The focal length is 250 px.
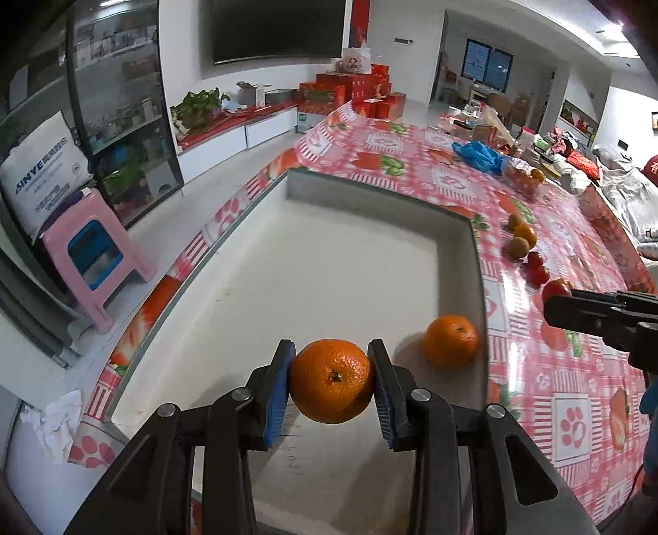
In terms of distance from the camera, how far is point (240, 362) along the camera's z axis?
0.159 metres

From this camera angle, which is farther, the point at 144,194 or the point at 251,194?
the point at 144,194

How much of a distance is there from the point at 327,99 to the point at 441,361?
83.51 inches

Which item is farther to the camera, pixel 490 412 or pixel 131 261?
pixel 131 261

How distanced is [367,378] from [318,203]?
0.226 meters

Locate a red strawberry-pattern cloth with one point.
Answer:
(571, 403)

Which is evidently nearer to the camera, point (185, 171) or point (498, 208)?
point (498, 208)

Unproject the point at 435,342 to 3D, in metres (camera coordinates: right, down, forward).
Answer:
(0.069, 0.040, 0.154)

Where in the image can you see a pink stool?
[92, 254]

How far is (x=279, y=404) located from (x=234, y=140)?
176.1 cm

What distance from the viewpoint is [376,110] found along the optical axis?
2203 mm

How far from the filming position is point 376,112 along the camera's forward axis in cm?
222.1

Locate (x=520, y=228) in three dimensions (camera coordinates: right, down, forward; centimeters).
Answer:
(25.0, -7.0, 26.3)

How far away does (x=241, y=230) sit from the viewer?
0.209m

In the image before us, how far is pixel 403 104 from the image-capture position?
261.2 cm

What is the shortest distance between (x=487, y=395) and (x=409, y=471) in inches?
2.64

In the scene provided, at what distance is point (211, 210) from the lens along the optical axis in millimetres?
1174

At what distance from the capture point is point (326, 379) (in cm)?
9.2

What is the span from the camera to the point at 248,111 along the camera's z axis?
147.0 centimetres

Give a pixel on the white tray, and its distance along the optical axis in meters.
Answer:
(458,243), 0.250 meters
